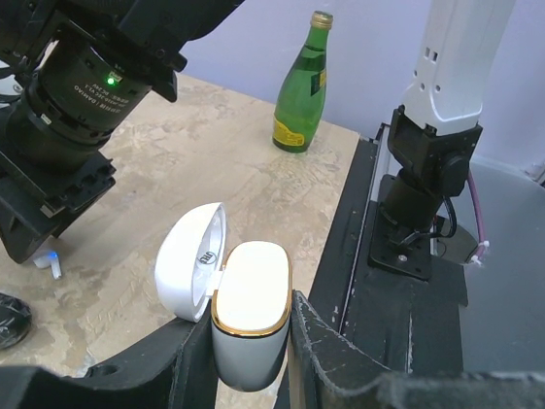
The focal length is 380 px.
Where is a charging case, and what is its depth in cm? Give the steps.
Position in the image: (248, 286)
Endpoints: (179, 220), (284, 354)
Size in pixels = √((284 - 179)² + (354 - 220)²) = 170 px
True size ≈ 5.0 cm
Depth = focal length · true size / size in pixels = 380 · 5.0 / 170 = 11.2 cm
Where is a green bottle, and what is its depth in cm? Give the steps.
Position in the image: (300, 104)
Endpoints: (287, 77), (324, 86)
Size in pixels = √((324 - 287)² + (86 - 77)²) = 38 px
True size ≈ 5.4 cm
Depth = focal length · true size / size in pixels = 380 · 5.4 / 38 = 54.0 cm
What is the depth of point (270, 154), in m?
0.558
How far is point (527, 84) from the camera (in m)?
0.596
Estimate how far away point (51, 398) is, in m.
0.036
